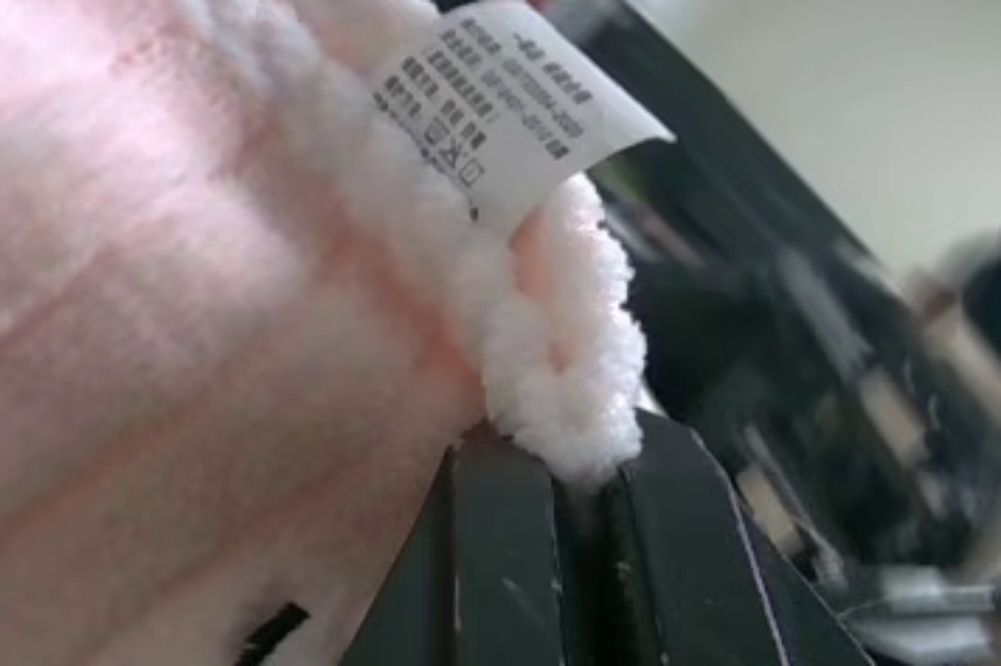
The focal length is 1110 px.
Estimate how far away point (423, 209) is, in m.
0.101
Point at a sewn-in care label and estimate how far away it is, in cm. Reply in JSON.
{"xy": [513, 111], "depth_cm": 10.2}
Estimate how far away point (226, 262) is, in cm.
9.7
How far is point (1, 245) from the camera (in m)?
0.089
